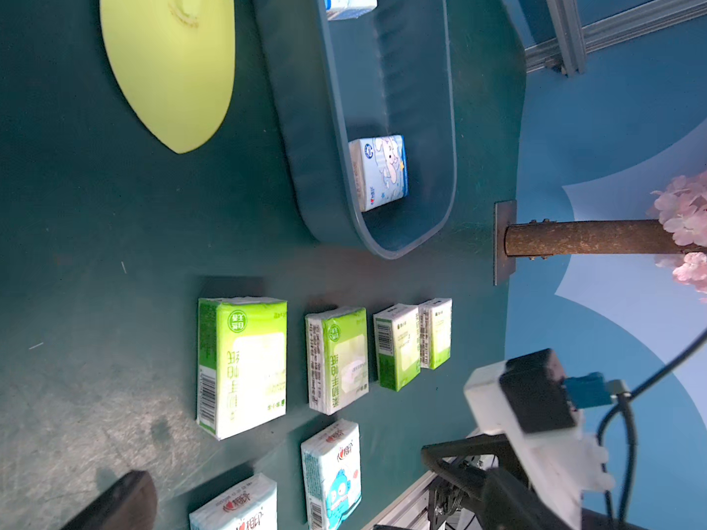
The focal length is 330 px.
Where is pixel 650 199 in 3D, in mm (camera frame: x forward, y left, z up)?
(701, -559, 115)

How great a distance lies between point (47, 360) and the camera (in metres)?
0.13

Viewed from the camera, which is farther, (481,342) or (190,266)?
(481,342)

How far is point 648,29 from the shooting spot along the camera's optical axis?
0.72 metres

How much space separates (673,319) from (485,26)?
58.7 centimetres

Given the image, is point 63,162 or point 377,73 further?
point 377,73

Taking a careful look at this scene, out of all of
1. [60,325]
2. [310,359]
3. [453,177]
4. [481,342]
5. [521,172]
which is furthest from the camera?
[521,172]

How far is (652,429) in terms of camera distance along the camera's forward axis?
66.9 centimetres

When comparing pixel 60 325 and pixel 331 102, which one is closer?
pixel 60 325

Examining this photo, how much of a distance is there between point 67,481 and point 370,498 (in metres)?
0.30

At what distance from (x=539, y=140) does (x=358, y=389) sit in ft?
2.50

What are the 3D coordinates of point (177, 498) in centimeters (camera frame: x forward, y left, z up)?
(18.4, 10.7, -13.3)

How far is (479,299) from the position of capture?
600 millimetres

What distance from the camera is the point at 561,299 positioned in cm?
75.9

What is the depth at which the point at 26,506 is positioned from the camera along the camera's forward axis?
12.8cm

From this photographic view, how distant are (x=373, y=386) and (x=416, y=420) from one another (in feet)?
0.39

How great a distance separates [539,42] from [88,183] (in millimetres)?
897

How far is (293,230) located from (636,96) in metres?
0.81

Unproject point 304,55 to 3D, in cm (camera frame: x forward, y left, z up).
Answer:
(19.3, 2.9, 11.2)

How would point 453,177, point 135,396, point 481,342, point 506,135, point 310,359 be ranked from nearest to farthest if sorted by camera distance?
point 135,396, point 310,359, point 453,177, point 481,342, point 506,135

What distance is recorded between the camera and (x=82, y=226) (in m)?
0.14

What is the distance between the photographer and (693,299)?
64.9 cm

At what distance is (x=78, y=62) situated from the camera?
14.3 centimetres
